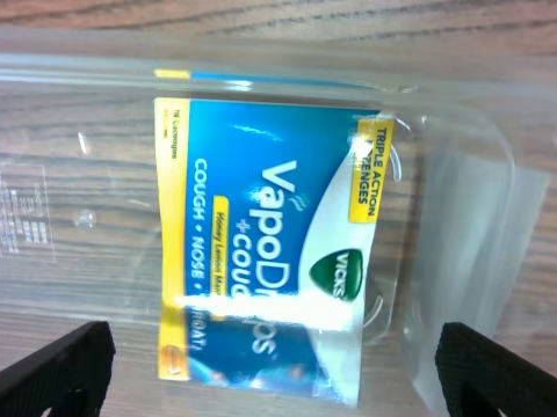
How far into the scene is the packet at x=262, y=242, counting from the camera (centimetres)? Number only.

13.0

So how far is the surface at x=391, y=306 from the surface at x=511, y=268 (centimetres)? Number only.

5.4

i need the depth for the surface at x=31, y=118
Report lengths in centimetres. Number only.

16.6

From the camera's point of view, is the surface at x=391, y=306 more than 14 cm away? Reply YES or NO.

YES

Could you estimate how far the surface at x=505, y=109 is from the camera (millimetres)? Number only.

150

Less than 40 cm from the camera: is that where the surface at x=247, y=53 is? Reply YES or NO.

YES

